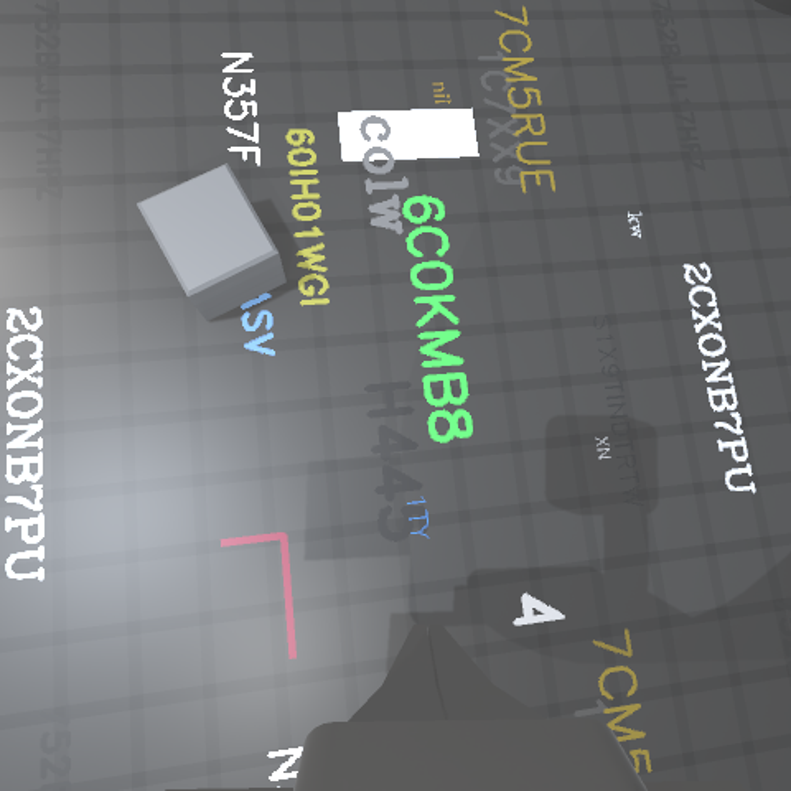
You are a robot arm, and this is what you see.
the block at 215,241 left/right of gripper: left
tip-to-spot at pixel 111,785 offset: left: 9.8 centimetres, down: 6.1 centimetres, forward: 2.5 centimetres
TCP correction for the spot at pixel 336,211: left: 3.0 centimetres, up: 13.0 centimetres
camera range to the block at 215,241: 17.8 centimetres
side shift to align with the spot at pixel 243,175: left: 6.6 centimetres
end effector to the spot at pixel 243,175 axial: 7.9 centimetres
